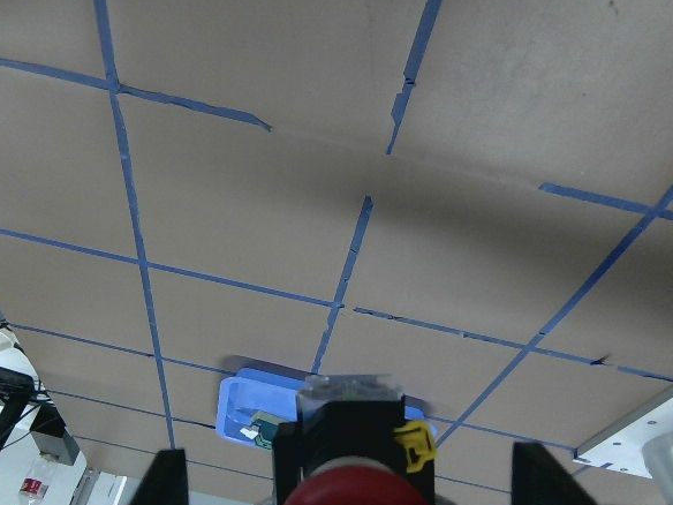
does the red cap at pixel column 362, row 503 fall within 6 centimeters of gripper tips Yes
